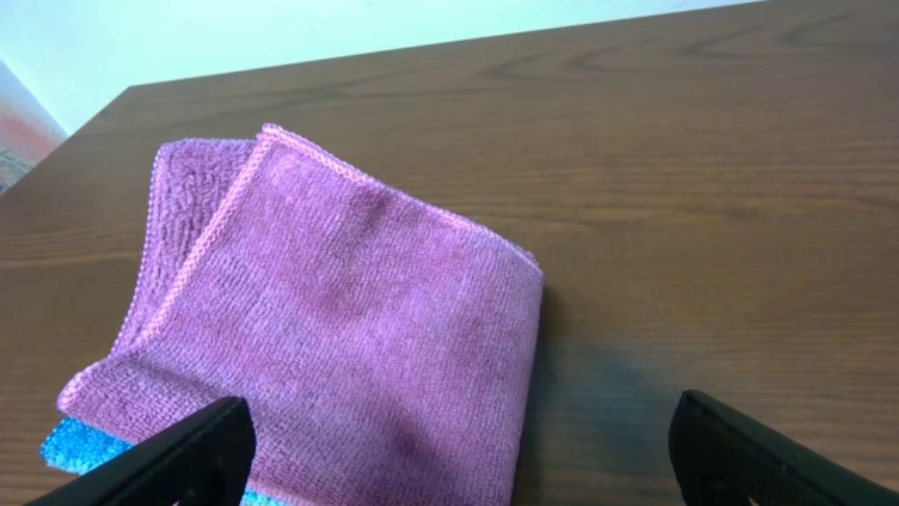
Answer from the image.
I need the offset from my fingertips to the blue cloth at 79,447 along my own left/right, up/down and forward/back axes. left: 14.0 centimetres / down: 6.7 centimetres / forward: 4.9 centimetres
Do you know how far the fingertips are from the magenta cloth at 335,304? 9.1 centimetres
